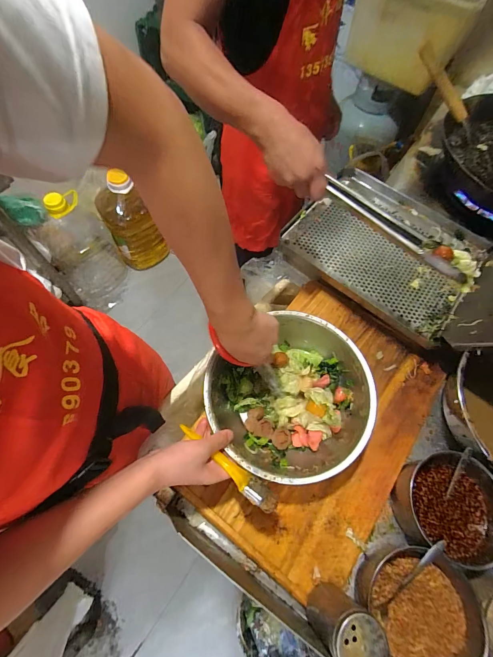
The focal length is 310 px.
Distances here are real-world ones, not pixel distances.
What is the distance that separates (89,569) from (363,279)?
4.330 feet

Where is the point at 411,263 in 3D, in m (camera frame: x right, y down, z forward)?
(0.355, -0.140, 0.668)

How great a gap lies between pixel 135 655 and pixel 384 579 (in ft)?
3.36

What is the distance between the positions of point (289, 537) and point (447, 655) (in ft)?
0.78

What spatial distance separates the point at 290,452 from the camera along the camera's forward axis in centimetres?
53.1

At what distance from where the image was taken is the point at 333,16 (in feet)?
1.83

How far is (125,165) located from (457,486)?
642mm

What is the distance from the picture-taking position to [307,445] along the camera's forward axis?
1.727ft

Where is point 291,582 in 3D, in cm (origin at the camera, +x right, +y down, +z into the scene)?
(6.7, 38.1, 46.5)

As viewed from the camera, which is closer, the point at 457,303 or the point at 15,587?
the point at 15,587

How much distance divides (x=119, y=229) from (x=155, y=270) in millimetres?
274

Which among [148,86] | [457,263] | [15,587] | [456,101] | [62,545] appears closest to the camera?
[148,86]

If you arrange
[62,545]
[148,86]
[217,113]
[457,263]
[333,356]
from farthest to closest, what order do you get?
1. [333,356]
2. [217,113]
3. [457,263]
4. [62,545]
5. [148,86]

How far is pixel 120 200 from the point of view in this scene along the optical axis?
1.34m

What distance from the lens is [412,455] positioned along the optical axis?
1.837ft

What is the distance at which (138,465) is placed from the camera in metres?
0.38

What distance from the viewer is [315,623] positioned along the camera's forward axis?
441 mm

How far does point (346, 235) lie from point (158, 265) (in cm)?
107.1

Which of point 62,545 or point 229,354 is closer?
point 62,545

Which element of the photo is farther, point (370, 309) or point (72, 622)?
point (72, 622)

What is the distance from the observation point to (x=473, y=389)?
590mm

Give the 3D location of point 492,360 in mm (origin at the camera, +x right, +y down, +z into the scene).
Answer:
(473, 61, 597)

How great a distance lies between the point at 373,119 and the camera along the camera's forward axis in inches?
51.42
